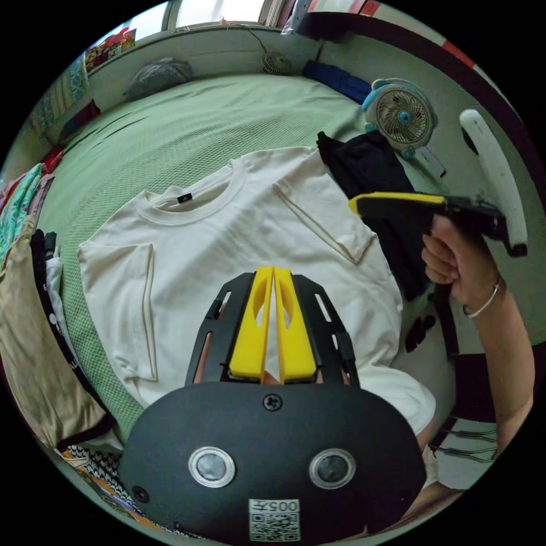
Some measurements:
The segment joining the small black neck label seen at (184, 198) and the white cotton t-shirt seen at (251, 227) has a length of 12.0 centimeters.
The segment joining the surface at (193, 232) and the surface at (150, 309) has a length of 12.6 centimeters.
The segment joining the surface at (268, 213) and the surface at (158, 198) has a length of 18.6 centimeters.
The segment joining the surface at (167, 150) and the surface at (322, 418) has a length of 47.0 centimeters.
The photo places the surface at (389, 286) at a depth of 24.9 centimeters.
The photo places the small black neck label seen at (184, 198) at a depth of 22.4 centimeters.
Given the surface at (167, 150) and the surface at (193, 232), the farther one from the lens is the surface at (167, 150).
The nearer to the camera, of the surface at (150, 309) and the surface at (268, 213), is the surface at (150, 309).
